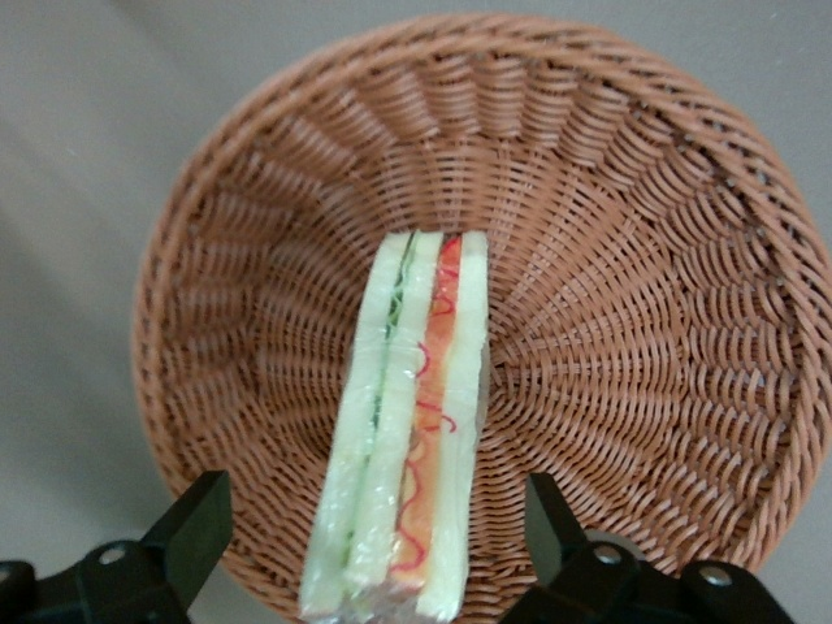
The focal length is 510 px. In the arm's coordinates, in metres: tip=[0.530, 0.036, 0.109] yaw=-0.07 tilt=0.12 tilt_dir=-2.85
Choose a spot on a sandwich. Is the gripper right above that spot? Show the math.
Sandwich: pixel (415, 429)
Where the gripper would land: (383, 476)
Error right in the picture ≈ 0.009 m
Error up in the picture ≈ 0.012 m
Picture right, in the arm's axes = (cos(yaw), sin(yaw)) = (cos(-0.07), sin(-0.07)) = (0.998, -0.070)
Picture up, in the arm's axes = (-sin(yaw), cos(yaw)) = (0.070, 0.998)
Move = error right × picture right + error up × picture up = 0.009 × (0.998, -0.070) + 0.012 × (0.070, 0.998) = (0.010, 0.011) m
Goal = tip + move = (0.530, 0.036) + (0.010, 0.011) = (0.540, 0.047) m
Length of the move = √(0.010² + 0.011²) = 0.015 m
Lined up (within 0.02 m)? 0.015 < 0.02, so yes
